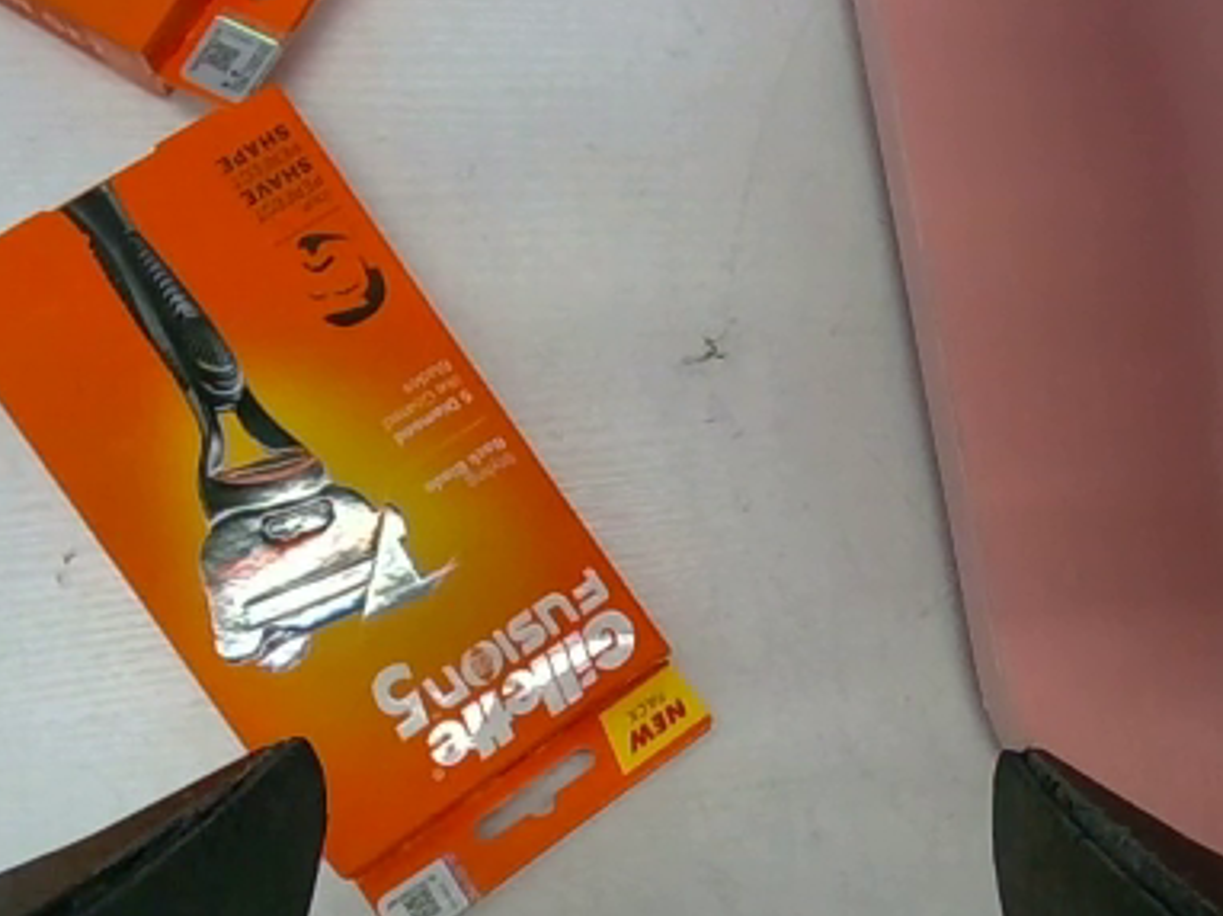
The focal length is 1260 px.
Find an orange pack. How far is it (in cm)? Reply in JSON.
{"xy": [209, 344], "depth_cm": 30.8}
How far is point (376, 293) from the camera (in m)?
0.32
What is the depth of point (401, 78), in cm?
34.4
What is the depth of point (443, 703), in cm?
31.2
